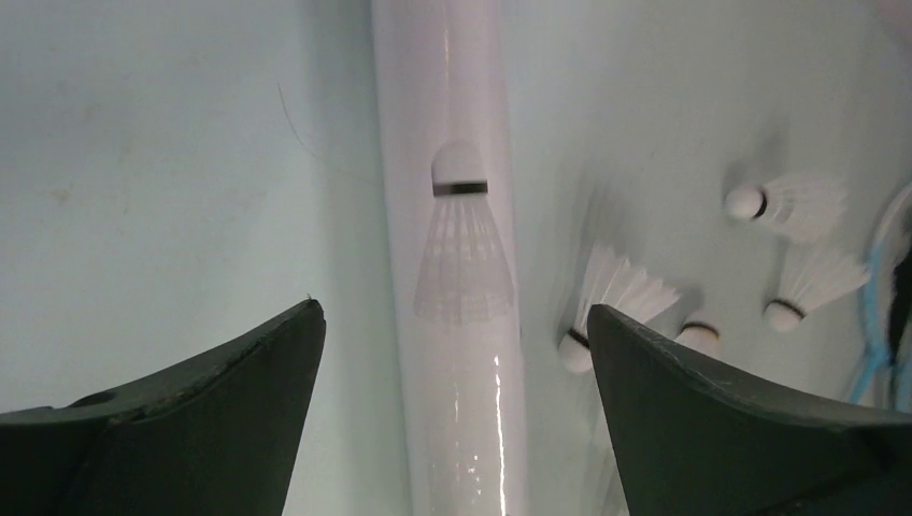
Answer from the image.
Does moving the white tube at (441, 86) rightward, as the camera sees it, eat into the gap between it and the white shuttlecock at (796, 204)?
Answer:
Yes
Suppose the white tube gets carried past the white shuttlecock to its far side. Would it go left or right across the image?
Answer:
Right
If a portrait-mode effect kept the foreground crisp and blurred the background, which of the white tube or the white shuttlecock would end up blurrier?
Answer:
The white shuttlecock
